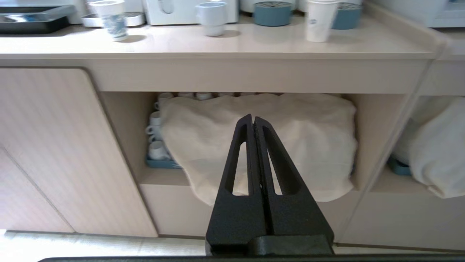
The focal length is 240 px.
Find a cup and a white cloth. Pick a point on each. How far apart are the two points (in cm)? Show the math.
Cup: at (212, 14), depth ≈ 60.6 cm
White cloth: at (310, 117), depth ≈ 80.9 cm
Gap in the image plane ≈ 40.8 cm
Depth gap = 80.9 - 60.6 = 20.3 cm
Distance = sqrt(gap in the image plane^2 + depth gap^2) = sqrt(40.8^2 + 20.3^2) = 45.6 cm
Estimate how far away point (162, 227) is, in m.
1.058
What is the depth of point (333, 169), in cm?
83.7
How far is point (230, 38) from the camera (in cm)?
62.9
